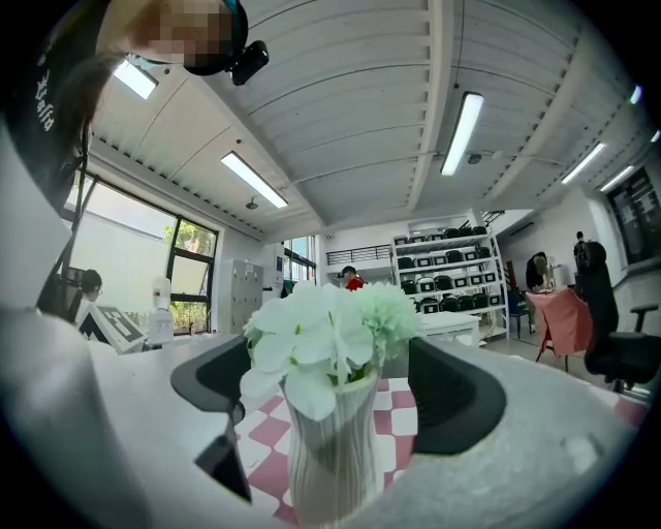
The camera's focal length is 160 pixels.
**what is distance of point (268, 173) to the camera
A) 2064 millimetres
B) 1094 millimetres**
A

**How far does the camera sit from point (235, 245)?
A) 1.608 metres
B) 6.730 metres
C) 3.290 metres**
C

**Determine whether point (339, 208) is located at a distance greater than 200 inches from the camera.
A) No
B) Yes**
A

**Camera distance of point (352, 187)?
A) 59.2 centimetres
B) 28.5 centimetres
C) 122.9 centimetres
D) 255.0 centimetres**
D

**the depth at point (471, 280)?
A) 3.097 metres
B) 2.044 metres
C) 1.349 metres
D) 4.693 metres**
B

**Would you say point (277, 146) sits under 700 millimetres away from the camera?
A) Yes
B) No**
B

